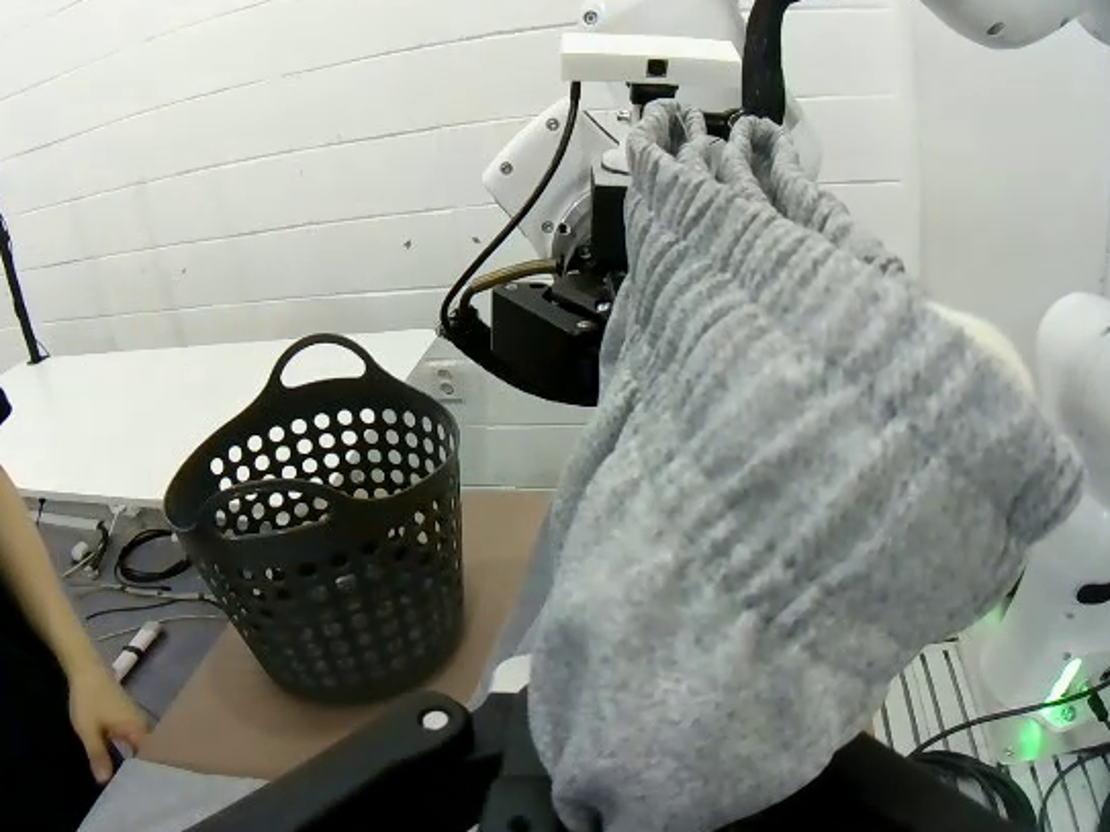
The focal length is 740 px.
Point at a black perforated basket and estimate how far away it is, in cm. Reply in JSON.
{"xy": [344, 575], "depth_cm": 48.9}
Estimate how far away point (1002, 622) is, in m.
0.606
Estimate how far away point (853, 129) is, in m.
1.471
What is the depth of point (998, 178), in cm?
133.0
